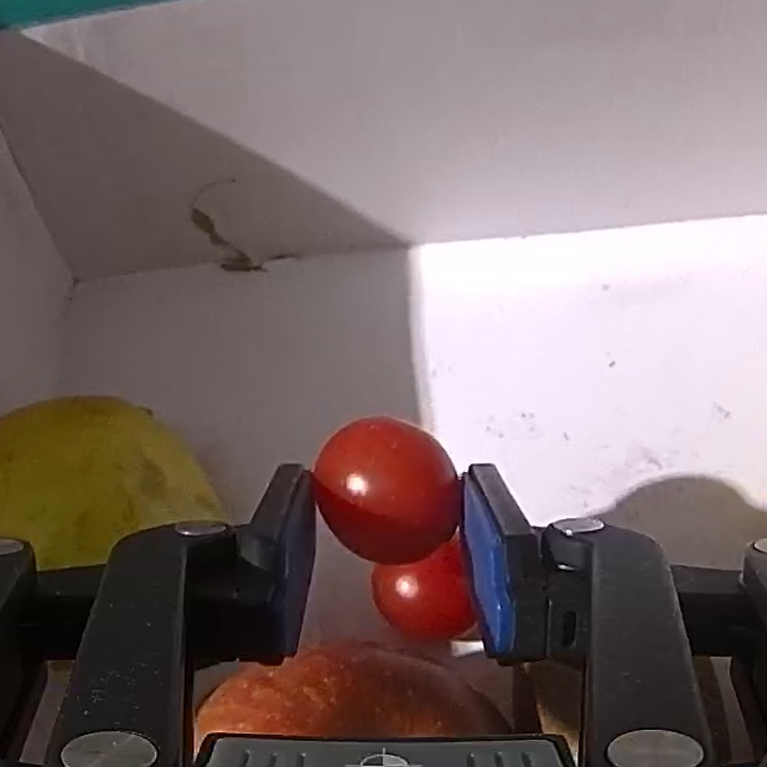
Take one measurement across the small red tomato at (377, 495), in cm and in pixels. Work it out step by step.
Actual size: about 2.1 cm
Endpoints: (333, 531), (440, 446)
Size in pixels = sqrt((440 - 333)^2 + (531 - 446)^2) = 137 px
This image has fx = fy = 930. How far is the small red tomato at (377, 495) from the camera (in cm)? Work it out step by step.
Distance = focal length * actual size / size in pixels = 930 * 2.1 / 137 = 14.3 cm
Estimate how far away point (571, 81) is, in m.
0.238
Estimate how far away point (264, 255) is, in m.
0.281
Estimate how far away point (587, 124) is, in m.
0.249
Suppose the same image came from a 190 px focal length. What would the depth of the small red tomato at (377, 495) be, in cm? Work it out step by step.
Distance = focal length * actual size / size in pixels = 190 * 2.1 / 137 = 2.9 cm
